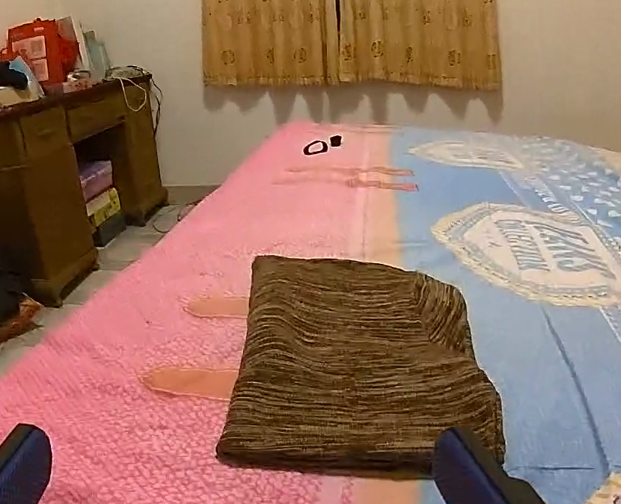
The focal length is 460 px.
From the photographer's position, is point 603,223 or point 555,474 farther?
point 603,223

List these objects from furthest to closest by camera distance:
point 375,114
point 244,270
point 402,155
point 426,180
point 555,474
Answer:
point 375,114 > point 402,155 > point 426,180 > point 244,270 > point 555,474

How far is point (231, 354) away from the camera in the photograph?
39.3 cm

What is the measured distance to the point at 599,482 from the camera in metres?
0.259

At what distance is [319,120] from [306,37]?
1.469 feet

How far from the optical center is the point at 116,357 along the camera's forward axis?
1.254 feet

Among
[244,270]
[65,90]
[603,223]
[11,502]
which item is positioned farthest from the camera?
[65,90]

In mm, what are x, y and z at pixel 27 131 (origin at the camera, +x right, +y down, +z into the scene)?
(-971, -452, 1353)

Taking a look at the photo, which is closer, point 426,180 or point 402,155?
point 426,180

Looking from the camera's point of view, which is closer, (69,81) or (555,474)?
(555,474)

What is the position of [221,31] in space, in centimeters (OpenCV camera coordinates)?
(-41.2, -113.9, 212.7)

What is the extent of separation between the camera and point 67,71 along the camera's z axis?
197.5 centimetres

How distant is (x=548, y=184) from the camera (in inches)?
36.60

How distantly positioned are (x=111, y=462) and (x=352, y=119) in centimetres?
224.5

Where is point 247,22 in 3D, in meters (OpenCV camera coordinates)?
(-0.278, -1.162, 2.099)

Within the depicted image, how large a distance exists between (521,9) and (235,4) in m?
1.448

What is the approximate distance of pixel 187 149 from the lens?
2.470m

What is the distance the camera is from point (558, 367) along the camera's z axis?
384 mm

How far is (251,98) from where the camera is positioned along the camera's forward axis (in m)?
2.320

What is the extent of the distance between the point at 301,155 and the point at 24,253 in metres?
1.168

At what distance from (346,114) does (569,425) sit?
2175 millimetres

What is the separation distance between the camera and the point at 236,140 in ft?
7.961

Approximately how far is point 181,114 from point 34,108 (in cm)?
107.2
